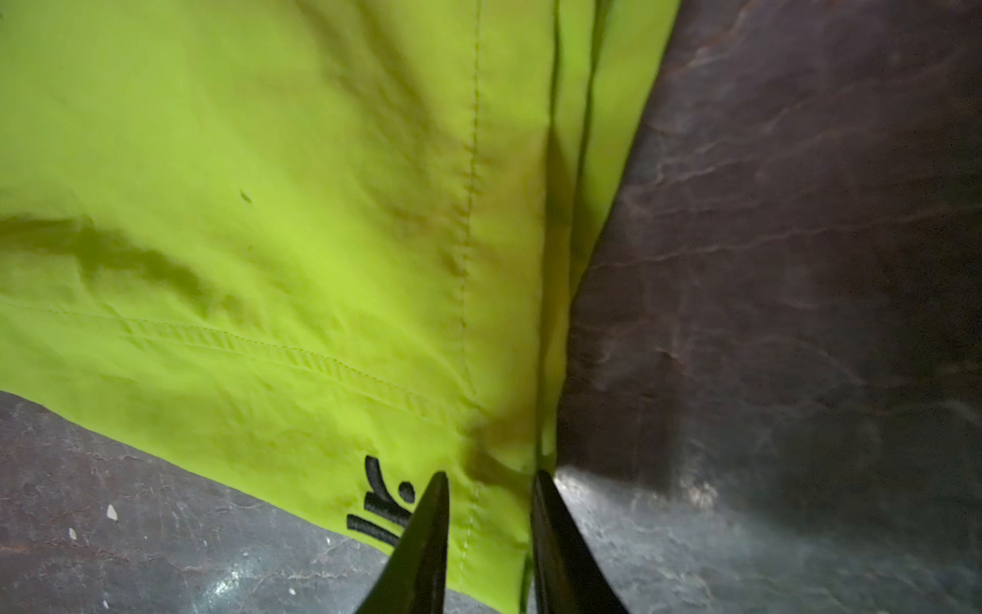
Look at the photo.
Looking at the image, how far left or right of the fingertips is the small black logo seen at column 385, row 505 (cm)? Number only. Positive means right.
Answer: -3.5
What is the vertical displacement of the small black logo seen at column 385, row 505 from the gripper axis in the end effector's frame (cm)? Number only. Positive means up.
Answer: -3.2
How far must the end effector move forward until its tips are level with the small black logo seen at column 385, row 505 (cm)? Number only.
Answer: 1.9
